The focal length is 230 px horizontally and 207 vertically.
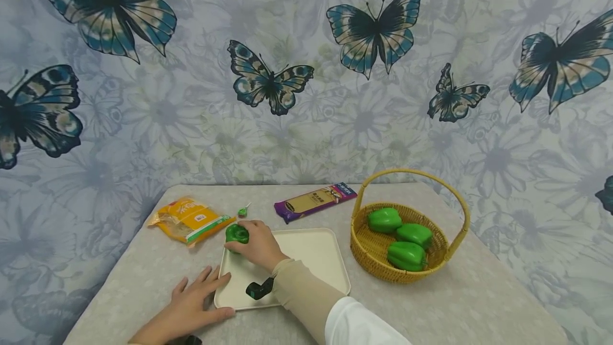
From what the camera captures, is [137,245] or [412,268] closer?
[412,268]

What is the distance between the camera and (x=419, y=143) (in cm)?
84.6

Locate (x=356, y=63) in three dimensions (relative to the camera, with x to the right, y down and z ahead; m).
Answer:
(0.119, -0.331, 0.637)

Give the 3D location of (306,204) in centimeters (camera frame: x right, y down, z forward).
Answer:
(-2.4, 11.9, 74.4)

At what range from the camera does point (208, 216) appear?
65.3cm

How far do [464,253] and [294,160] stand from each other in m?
0.61

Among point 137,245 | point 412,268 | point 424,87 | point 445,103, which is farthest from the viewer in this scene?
point 445,103

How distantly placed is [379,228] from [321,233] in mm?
177

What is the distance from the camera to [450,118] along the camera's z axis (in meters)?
0.81

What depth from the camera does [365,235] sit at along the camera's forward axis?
678mm

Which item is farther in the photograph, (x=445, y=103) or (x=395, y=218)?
(x=445, y=103)

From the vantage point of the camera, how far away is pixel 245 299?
0.49m

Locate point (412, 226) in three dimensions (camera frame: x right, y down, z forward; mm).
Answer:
(275, 173, 642)

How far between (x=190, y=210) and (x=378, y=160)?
66.1 cm

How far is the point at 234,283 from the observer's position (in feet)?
1.71

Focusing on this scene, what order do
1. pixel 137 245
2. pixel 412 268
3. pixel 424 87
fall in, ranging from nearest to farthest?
pixel 412 268, pixel 137 245, pixel 424 87

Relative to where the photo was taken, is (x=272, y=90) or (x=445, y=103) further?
(x=445, y=103)

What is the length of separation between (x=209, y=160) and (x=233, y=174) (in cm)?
9.7

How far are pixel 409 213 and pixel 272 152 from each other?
19.15 inches

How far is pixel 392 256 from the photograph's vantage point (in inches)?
23.06

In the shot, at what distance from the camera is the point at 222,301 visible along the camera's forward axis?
1.577 ft

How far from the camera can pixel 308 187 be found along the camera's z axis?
0.87 metres

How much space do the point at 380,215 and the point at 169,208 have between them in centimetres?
61.4
